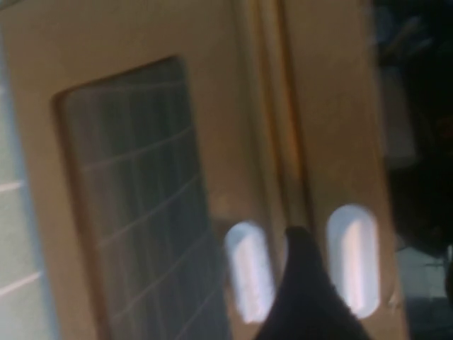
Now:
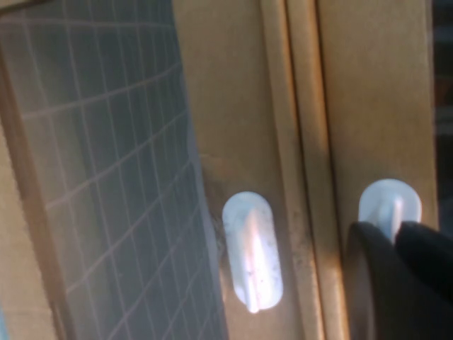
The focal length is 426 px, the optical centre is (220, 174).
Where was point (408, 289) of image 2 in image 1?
on the gripper
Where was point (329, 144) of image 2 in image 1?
[284, 191]
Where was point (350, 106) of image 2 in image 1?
[295, 163]
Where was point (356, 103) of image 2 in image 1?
[299, 160]
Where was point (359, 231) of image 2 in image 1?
on the gripper
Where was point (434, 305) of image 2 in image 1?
on the gripper
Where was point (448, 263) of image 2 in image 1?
on the gripper
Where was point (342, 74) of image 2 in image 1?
[287, 141]
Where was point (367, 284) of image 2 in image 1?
on the gripper
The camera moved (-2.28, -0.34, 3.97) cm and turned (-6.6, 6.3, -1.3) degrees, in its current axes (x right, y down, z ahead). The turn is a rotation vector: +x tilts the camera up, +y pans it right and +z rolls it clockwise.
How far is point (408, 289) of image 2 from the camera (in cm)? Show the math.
Same point in image 1: it moves with the camera, so can't triangulate
Depth: about 7.8 cm
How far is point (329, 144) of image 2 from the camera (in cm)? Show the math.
Same point in image 1: (284, 191)
Lens distortion: small
Without the rotation = (284, 191) rotated by (6.6, -6.3, 1.3) degrees = (237, 143)
Disparity in x = 237 - 329 = -92 px
Pixels from centre = 237 - 220 = 17 px
Depth = (focal length * move right - pixels from centre * move ahead) / disparity = (426 * (-2.28) - 17 * 3.97) / (-92) = (-971.28 - 67.49) / (-92) = -1038.77 / (-92) = 11.3 cm
